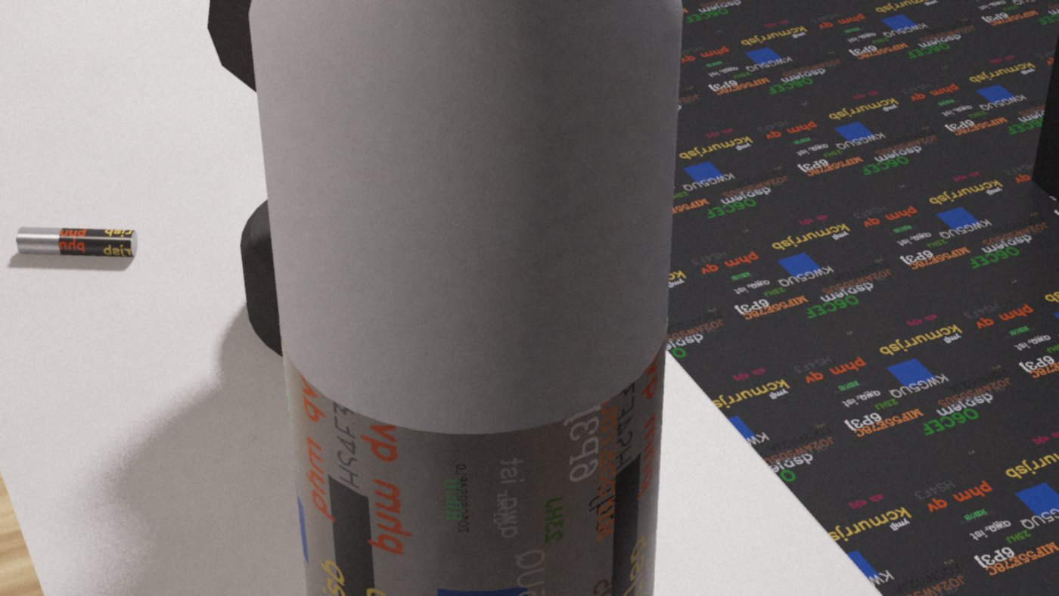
Identify whichever of the battery located at (77, 241) and the spot at pixel (809, 53) lies farther from the camera.
The spot at pixel (809, 53), it's more distant.
Measure the straight-line distance from the spot at pixel (606, 8) to the battery located at (77, 241).
Best guess: 403 mm.
So how far away from us is the spot at pixel (606, 8) in this picture?
About 355 mm from the camera.
